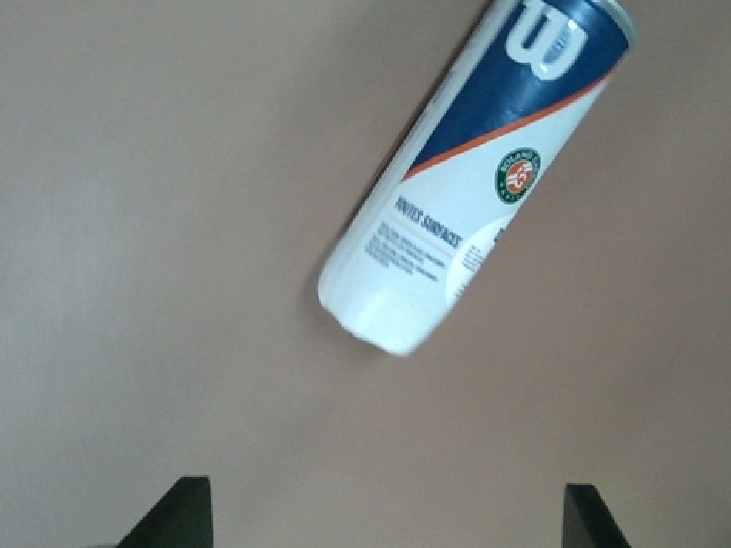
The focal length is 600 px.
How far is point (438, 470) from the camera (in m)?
0.45
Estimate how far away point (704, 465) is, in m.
0.53
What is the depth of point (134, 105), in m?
0.32
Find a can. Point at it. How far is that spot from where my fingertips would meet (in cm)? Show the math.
Where the fingertips would meet: pixel (388, 515), depth: about 16.4 cm
Can: pixel (538, 57), depth: about 29.1 cm
Forward = object depth - fingertip depth = 29.1 - 16.4 = 12.7 cm
Right of the fingertips: about 6.6 cm
Down from the fingertips: about -17.5 cm
Distance = sqrt(forward^2 + right^2 + down^2) = sqrt(12.7^2 + 6.6^2 + (-17.5)^2) = 22.6 cm
